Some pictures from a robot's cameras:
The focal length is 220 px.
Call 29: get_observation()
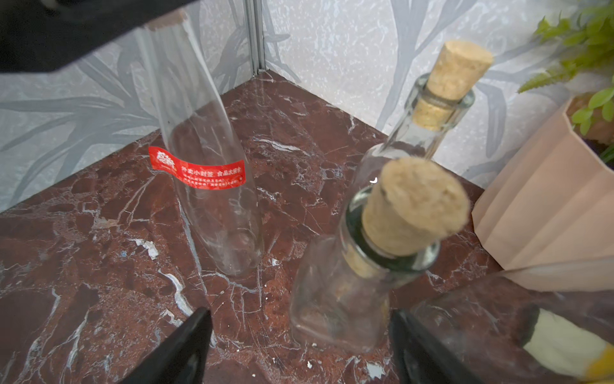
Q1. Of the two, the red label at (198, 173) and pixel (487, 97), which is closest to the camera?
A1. The red label at (198, 173) sits closer.

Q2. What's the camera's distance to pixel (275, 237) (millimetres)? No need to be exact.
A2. 339 mm or so.

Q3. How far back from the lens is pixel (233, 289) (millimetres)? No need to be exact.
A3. Roughly 295 mm.

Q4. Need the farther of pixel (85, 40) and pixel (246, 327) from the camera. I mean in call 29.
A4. Pixel (246, 327), it's more distant.

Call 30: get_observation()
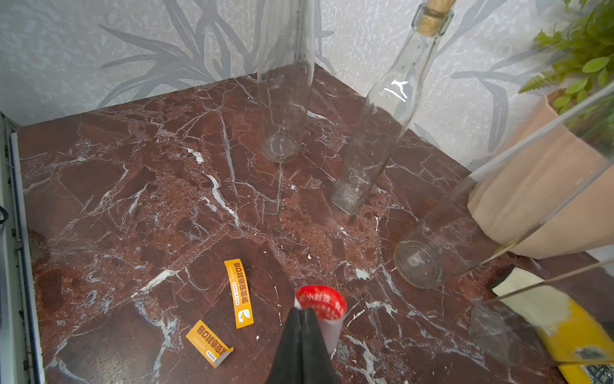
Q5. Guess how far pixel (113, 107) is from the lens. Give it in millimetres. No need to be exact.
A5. Around 448 mm.

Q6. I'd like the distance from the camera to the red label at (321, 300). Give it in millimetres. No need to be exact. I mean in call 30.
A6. Its depth is about 106 mm.

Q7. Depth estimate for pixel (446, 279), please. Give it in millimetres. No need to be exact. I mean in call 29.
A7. I'd say 318 mm.

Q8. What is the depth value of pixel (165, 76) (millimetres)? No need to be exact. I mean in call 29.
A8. Around 117 mm.

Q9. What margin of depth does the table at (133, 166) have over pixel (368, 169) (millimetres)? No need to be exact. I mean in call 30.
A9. Roughly 77 mm.

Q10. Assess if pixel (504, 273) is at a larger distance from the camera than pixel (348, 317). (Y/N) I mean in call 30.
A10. Y

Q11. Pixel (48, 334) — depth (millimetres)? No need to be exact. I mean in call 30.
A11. That's 228 mm.

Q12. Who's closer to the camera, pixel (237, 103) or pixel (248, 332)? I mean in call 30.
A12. Pretty sure it's pixel (248, 332).

